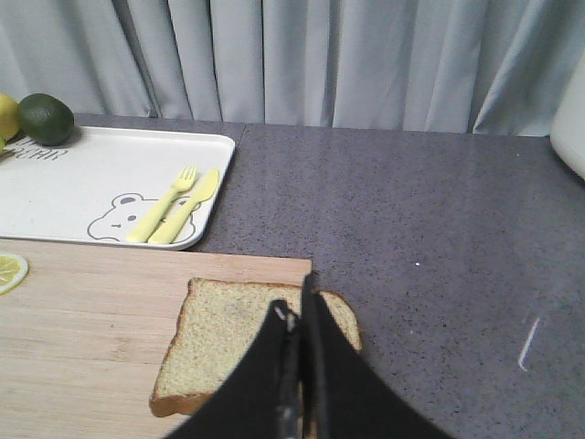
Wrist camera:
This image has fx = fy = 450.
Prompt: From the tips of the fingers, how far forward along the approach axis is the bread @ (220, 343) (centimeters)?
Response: 18.5 cm

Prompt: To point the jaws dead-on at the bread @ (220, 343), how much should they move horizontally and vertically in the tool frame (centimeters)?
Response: 5.6 cm to the left, 14.4 cm down

